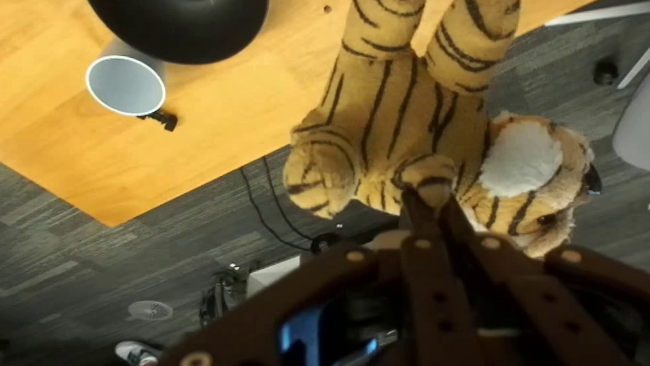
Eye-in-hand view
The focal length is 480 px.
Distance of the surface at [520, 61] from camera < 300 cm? yes
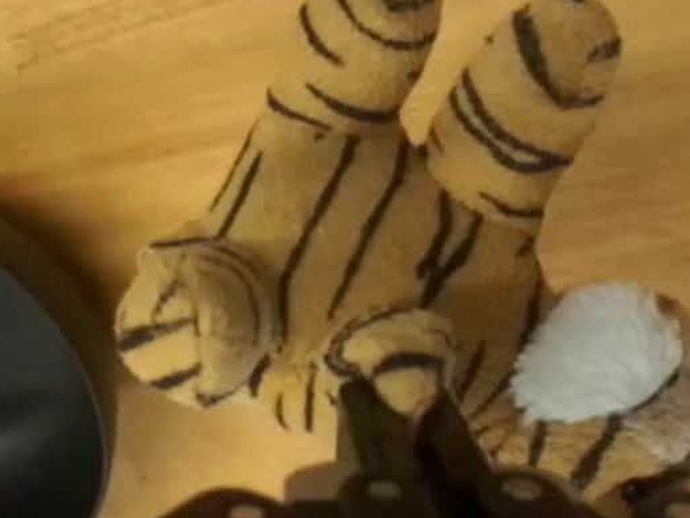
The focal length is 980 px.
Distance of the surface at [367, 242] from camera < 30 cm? yes
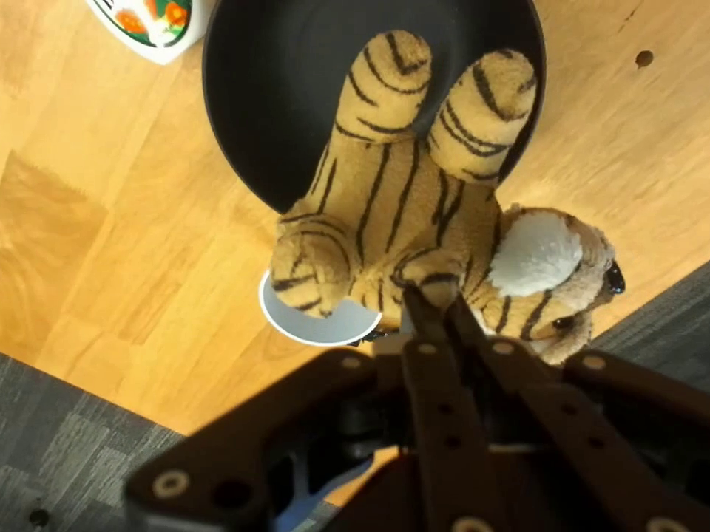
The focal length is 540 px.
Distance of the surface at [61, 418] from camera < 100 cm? no
